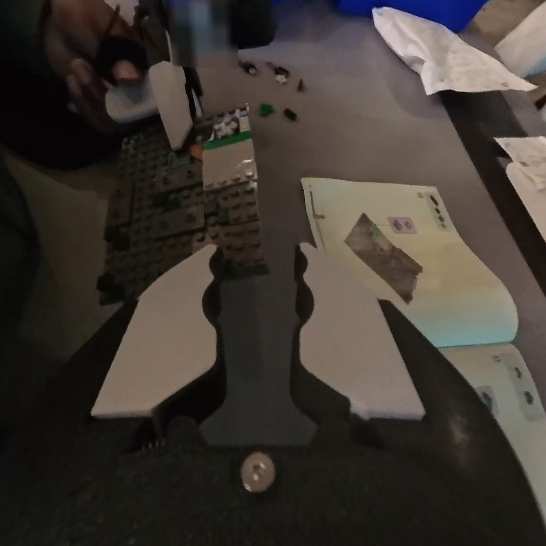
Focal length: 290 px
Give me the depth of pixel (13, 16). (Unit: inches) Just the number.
8.5
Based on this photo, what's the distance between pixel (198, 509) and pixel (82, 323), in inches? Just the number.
8.3
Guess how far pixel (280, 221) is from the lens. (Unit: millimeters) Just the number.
292
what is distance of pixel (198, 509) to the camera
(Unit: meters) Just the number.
0.045
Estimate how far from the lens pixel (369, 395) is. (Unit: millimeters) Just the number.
67
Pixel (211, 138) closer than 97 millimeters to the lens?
no
